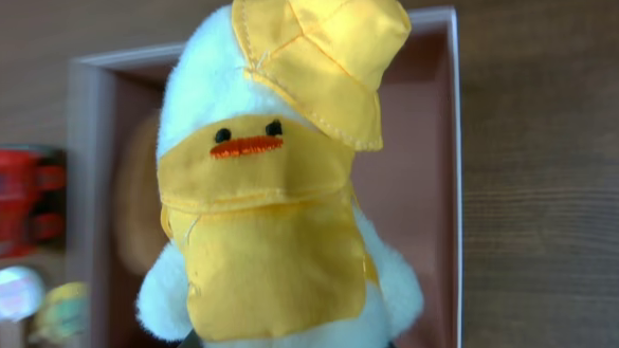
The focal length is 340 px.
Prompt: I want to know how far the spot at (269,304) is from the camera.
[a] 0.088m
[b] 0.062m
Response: [b]

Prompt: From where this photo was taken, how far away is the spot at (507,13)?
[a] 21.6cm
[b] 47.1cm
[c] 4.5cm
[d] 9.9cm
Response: [a]

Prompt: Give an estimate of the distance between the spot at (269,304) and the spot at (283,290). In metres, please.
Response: 0.003m

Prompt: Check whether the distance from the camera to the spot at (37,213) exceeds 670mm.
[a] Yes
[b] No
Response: [b]

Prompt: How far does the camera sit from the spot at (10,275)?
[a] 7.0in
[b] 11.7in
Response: [b]

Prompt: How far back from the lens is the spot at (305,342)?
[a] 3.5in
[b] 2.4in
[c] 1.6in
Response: [b]

